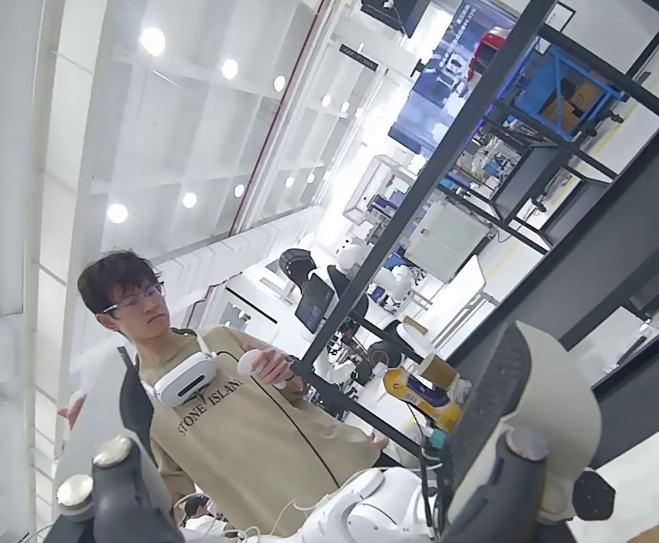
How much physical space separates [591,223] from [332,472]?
0.765m

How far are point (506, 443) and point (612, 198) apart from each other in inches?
33.63

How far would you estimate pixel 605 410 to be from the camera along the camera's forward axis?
0.862 metres

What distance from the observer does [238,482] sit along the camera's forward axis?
30.13 inches

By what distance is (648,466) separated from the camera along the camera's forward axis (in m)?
0.428

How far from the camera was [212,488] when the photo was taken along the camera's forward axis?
30.61 inches

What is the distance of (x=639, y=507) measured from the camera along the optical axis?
401 mm

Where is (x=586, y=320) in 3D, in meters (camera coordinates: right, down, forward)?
(0.397, 0.076, 0.553)

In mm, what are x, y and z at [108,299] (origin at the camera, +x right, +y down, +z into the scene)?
(-505, 64, 816)

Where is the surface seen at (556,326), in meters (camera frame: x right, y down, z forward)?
(0.383, 0.094, 0.608)

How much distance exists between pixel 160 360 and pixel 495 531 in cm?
94.5

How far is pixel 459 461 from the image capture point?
0.083 metres

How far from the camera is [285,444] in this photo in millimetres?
811

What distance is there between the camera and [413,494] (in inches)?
15.53

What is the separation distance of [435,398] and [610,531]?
0.349 metres

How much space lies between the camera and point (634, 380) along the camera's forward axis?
84.3 centimetres

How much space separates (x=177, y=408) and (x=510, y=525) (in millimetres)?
910

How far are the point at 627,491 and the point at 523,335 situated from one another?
0.546 meters
